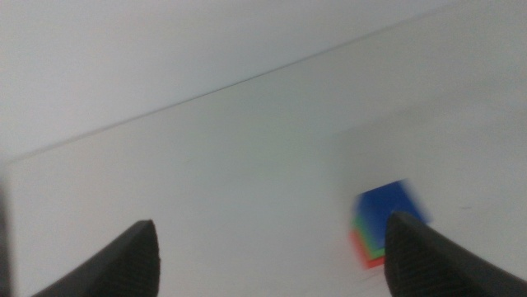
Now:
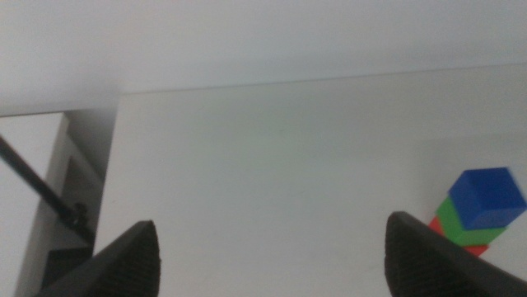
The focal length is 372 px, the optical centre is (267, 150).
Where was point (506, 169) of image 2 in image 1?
[398, 184]
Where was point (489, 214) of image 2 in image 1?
hidden
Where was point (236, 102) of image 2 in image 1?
[136, 145]
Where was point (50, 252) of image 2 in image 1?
out of view
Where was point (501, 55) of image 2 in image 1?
[393, 24]
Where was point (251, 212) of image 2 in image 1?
[173, 270]
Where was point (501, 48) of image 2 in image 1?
[391, 17]
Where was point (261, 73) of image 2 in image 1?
[152, 108]
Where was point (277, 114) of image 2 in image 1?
[181, 147]
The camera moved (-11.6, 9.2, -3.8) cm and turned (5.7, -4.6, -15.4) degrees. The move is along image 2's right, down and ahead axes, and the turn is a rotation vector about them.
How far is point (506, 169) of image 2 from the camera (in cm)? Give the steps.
Same point in image 1: (398, 184)
Lens distortion: small
With the camera's turn undone = (398, 184) rotated by (-5.7, 4.6, 15.4) degrees = (415, 263)
Shift in y = 263 - 169 = 94 px
Pixels from centre = 263 - 150 = 113 px
Depth = (focal length * move down - pixels from centre * move ahead) / shift = (372 * 9.2 - 113 * (-3.8)) / 94 = (3422.4 - (-429.4)) / 94 = 3851.8 / 94 = 41.0 cm
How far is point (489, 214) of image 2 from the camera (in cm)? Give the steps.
Same point in image 1: hidden, so can't triangulate
Depth: about 39.1 cm
